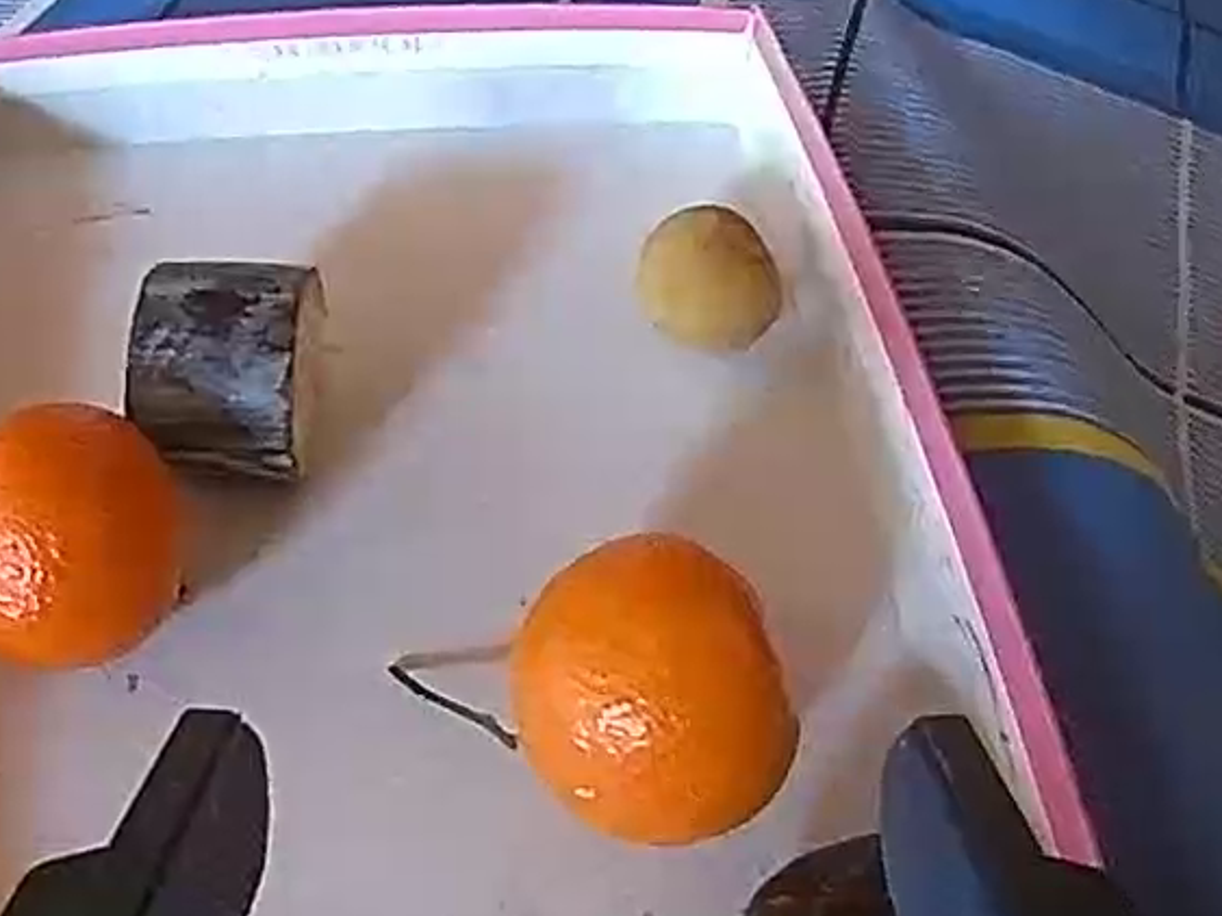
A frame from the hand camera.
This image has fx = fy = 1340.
**If this photo were cropped to just its right half, would most of the dark cut chunk survive the crop?**
No

**Which side of the small tan fruit at (706,281) is the inner side, facing the dark cut chunk, in the image, left or right?**
Left

